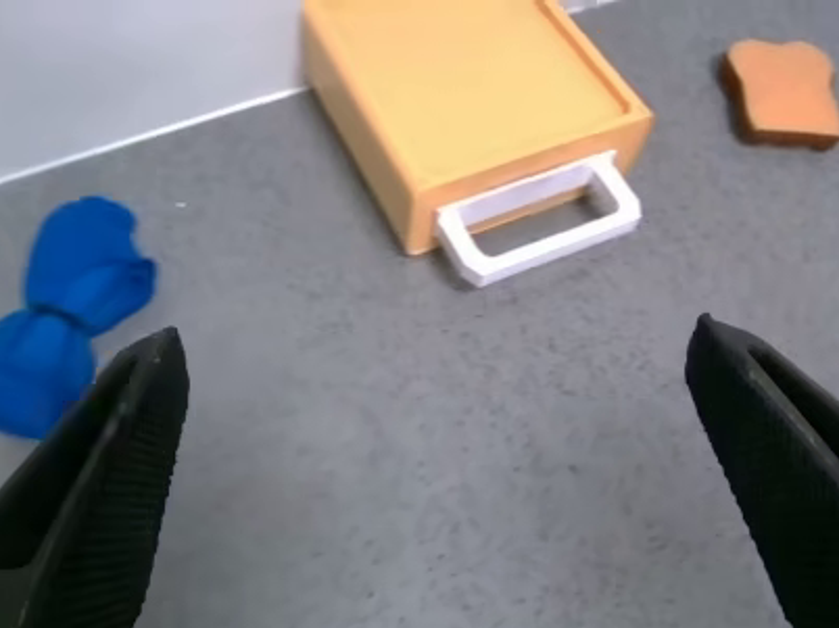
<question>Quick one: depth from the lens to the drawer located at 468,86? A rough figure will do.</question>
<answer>I'd estimate 50 centimetres.</answer>
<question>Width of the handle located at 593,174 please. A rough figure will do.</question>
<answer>The handle located at 593,174: about 6 centimetres.</answer>
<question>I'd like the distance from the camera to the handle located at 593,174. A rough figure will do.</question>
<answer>The handle located at 593,174 sits about 51 centimetres away.</answer>
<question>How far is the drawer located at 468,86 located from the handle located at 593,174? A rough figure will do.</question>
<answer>Just about 12 centimetres.</answer>
